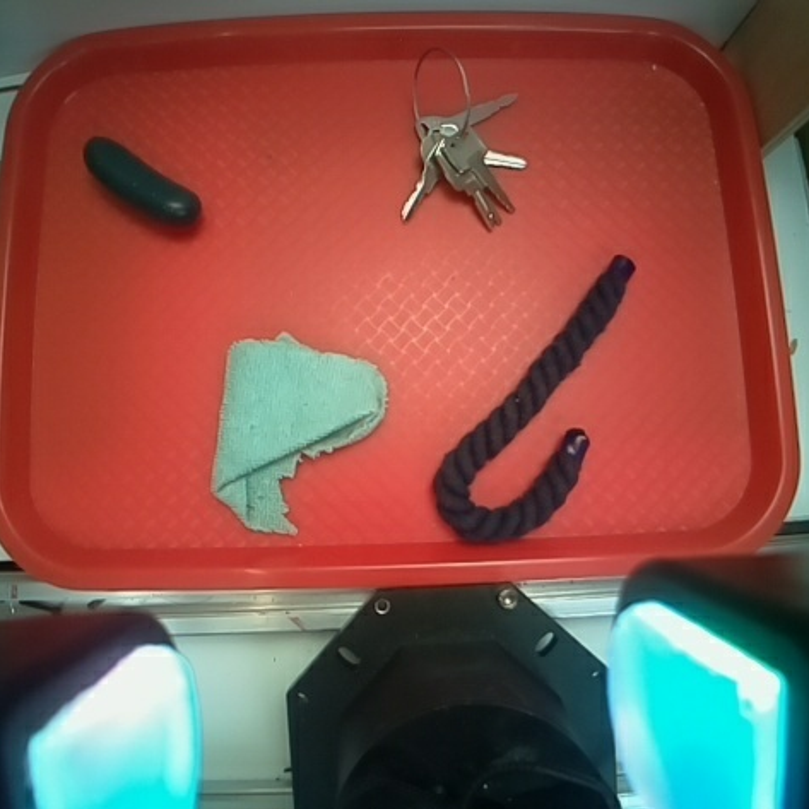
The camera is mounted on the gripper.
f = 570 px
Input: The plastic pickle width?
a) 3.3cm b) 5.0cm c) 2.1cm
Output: c
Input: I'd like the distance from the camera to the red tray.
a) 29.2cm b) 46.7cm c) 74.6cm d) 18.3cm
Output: a
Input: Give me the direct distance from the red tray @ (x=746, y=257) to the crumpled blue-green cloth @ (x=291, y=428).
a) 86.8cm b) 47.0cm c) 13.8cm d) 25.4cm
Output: d
